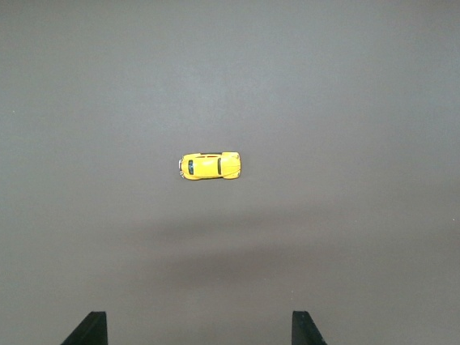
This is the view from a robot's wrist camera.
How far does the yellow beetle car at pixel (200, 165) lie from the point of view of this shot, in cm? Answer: The camera is 55.0cm from the yellow beetle car at pixel (200, 165).
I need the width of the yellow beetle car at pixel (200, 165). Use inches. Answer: Probably around 1.8in.
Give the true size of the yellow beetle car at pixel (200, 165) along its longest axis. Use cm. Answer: Somewhere around 11.0cm.
